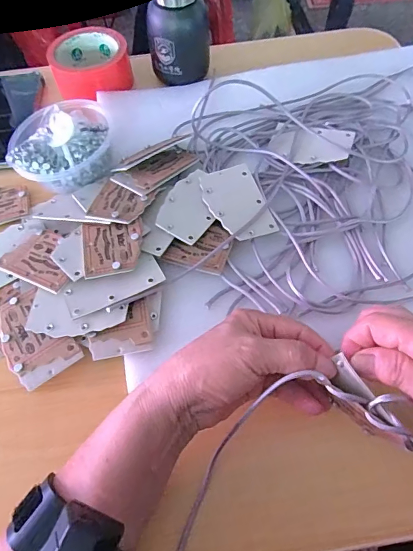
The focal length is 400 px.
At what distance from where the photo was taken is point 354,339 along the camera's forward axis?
0.867 feet

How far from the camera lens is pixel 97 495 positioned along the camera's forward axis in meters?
0.237

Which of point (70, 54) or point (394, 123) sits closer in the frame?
point (394, 123)

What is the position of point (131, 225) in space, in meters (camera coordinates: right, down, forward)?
(-0.070, -0.047, 0.375)

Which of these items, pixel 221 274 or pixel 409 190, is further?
pixel 409 190

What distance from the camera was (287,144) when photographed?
0.433 m

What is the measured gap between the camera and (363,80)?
0.496 m

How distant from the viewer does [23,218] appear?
415 mm

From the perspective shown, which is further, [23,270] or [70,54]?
[70,54]

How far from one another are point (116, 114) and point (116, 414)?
1.185 ft

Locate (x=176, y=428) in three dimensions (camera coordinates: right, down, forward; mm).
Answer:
(-19, 99, 260)

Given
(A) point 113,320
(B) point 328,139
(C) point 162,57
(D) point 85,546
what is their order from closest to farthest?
(D) point 85,546 < (A) point 113,320 < (B) point 328,139 < (C) point 162,57

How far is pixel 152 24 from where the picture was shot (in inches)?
18.45

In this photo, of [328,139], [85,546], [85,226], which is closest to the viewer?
[85,546]

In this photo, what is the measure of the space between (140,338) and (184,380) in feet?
0.308

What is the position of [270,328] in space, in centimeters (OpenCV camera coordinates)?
(4.5, 3.8, 28.4)

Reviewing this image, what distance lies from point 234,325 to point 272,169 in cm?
21.0

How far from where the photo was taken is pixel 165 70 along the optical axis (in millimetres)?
501

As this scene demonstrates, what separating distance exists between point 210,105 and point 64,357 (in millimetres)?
330

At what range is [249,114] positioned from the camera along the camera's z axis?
46.5 cm

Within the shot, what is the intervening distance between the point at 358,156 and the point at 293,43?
10.11 inches

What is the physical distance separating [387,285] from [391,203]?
0.311ft

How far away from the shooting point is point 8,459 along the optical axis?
0.317m
